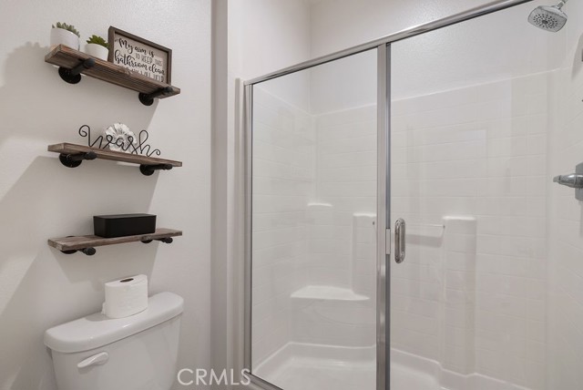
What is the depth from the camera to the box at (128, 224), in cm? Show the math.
Edge pixels: (93, 227), (156, 224)
True span across the line of sight ≈ 25.7 cm
Span in the image = sqrt((156 - 93)^2 + (227 - 224)^2) = 63 px
Focal length ≈ 260 px
Depth = focal length * true span / span in the image = 260 * 25.7 / 63 = 106.1 cm
